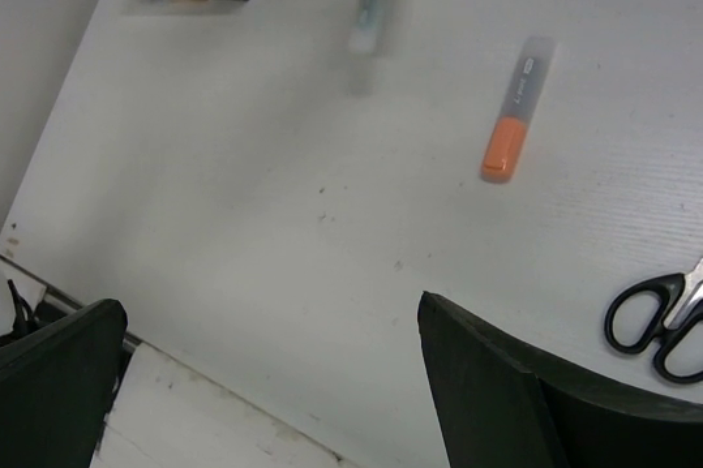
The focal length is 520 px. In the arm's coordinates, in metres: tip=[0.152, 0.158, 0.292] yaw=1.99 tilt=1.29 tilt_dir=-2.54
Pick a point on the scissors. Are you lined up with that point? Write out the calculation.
Scissors: pixel (654, 313)
Going straight down, the gripper lands at: (486, 382)
Gap right in the picture ≈ 0.109 m
Gap up in the picture ≈ 0.036 m
Picture right, in the arm's axes = (cos(yaw), sin(yaw)) = (cos(1.99), sin(1.99)) = (-0.407, 0.913)
Picture up, in the arm's axes = (-sin(yaw), cos(yaw)) = (-0.913, -0.407)
Move = gap right × picture right + gap up × picture up = 0.109 × (-0.407, 0.913) + 0.036 × (-0.913, -0.407) = (-0.077, 0.085) m
Goal = tip + move = (0.152, 0.158) + (-0.077, 0.085) = (0.075, 0.243) m
Distance to move = √((-0.077)² + 0.085²) = 0.115 m
Lined up (within 0.02 m)? 0.115 ≥ 0.02, so no
